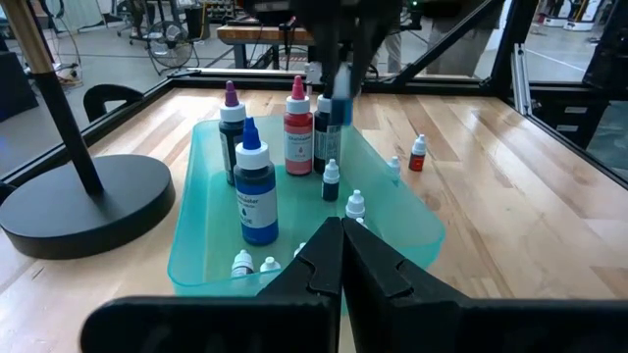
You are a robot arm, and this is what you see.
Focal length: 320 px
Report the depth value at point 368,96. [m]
0.689 m
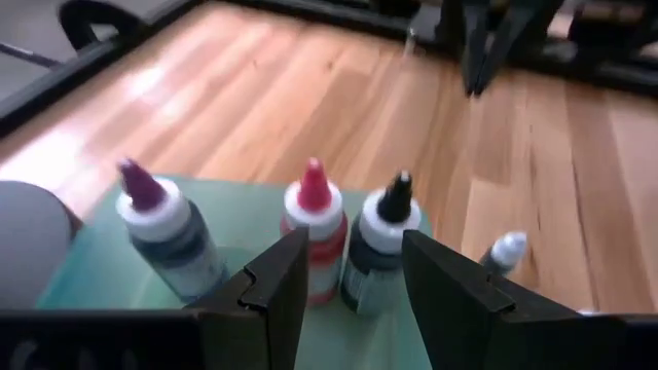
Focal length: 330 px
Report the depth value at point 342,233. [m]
0.169 m
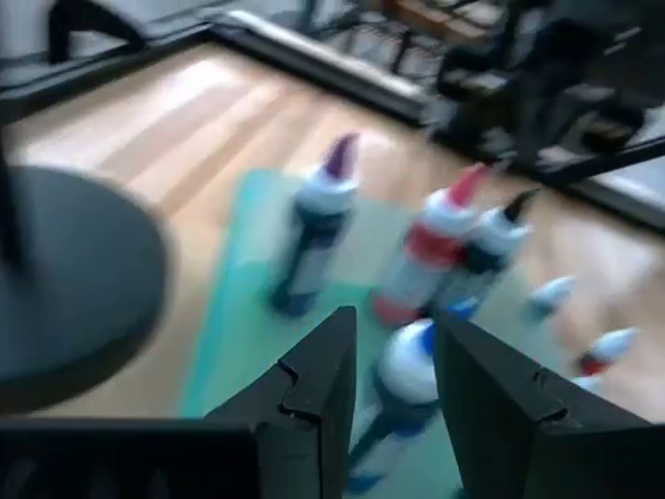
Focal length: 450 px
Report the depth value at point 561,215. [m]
0.554 m
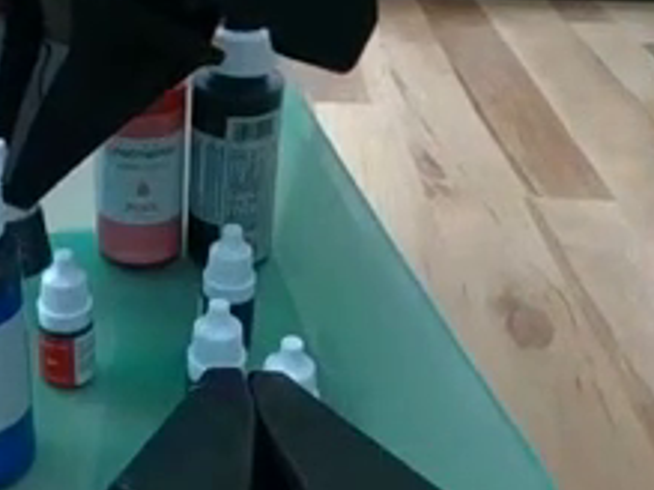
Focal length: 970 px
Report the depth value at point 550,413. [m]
0.335 m
